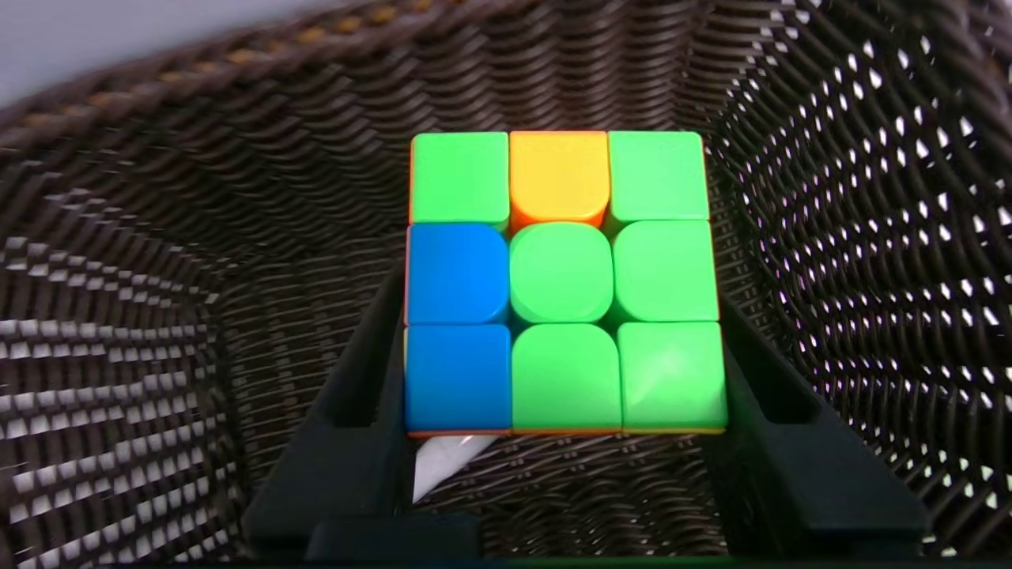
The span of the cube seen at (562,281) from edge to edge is 2.0 cm.
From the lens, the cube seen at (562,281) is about 9.9 cm away.
